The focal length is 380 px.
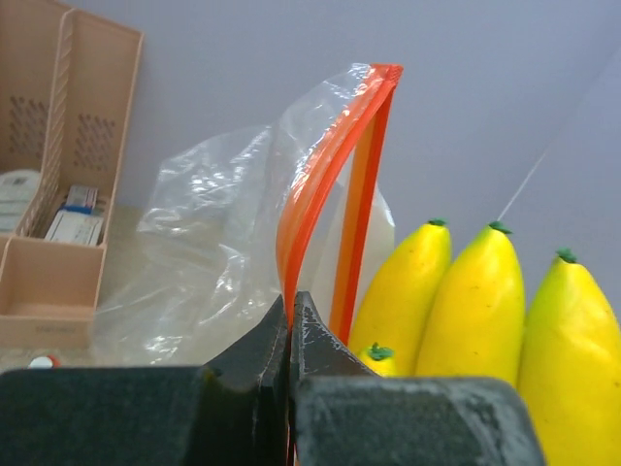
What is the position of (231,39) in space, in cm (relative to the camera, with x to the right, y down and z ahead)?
(-12.7, -29.7, 56.5)

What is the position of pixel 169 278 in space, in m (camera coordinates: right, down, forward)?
(-0.206, 0.059, 0.530)

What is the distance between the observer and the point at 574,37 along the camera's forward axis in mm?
747

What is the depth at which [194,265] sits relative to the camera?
1.838ft

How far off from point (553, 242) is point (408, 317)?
2.746 ft

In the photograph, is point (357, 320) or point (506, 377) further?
point (357, 320)

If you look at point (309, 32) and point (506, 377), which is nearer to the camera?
point (506, 377)

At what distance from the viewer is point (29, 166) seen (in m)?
0.565

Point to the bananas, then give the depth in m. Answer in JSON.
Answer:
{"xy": [485, 311], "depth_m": 0.134}

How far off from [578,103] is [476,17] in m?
0.362

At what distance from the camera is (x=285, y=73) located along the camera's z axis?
2.020 ft

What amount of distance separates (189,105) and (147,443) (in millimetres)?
639

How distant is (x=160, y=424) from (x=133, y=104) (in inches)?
25.19

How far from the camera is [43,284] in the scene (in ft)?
1.315

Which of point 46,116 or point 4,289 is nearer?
point 4,289

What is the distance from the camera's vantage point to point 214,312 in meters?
0.500

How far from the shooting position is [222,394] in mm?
41

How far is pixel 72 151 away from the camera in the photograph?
0.573 metres
